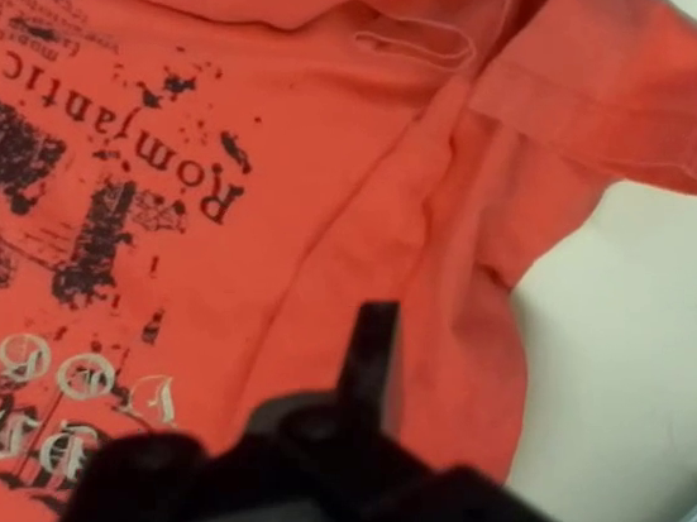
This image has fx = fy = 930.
### Would you say the spot at x=377, y=368 is behind the spot at x=319, y=244, depth-wise, from the camera's view? True or false?
false

### If you stretched a string from the spot at x=435, y=460 straight to the spot at x=208, y=128, how long would it be? Give it in mm. No need to be exact.
158 mm

### Is the distance from the camera to the spot at x=161, y=145 smaller than the distance from the camera to the spot at x=510, y=135? True or false?
false

### How far from the spot at x=526, y=13 is the spot at x=510, y=135? Give it in mm. No need to be exact.
44 mm

### Can you tell how far the spot at x=435, y=460 is from the camera? Give it in mm. No need to be exact.
371 mm

### Figure out whether the spot at x=208, y=128 or the spot at x=526, y=13 is nearer the camera.
the spot at x=526, y=13

### Let me check the distance from the spot at x=377, y=368 to the spot at x=161, y=145. Give it in mm. No need to be exact.
257 mm

